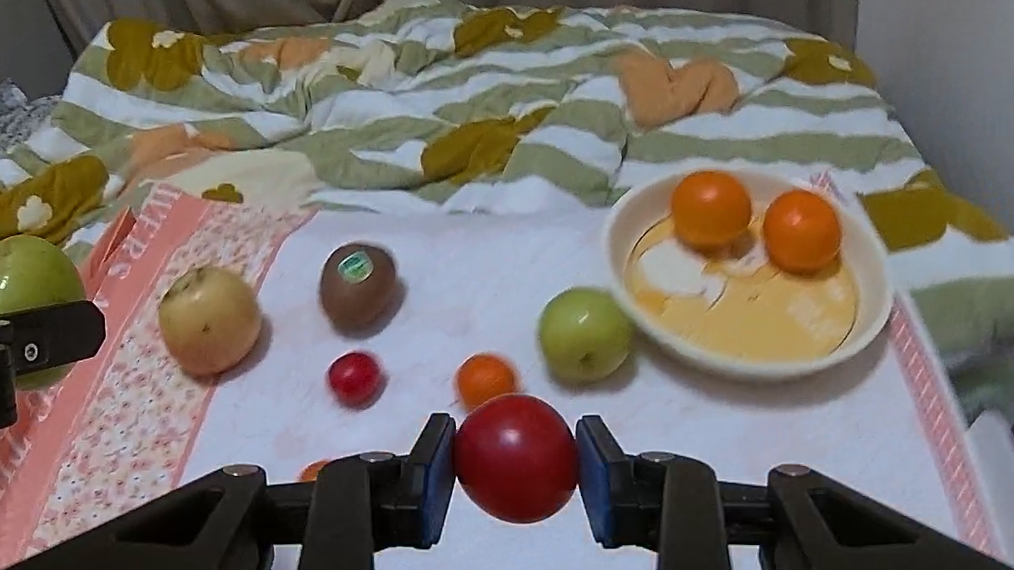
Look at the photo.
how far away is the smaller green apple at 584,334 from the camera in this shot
Roughly 340 mm
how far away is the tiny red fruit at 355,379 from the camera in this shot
Roughly 355 mm
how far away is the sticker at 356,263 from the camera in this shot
Roughly 398 mm
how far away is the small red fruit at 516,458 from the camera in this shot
Roughly 125 mm
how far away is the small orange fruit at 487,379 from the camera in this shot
Roughly 338 mm
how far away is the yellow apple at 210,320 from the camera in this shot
Roughly 362 mm
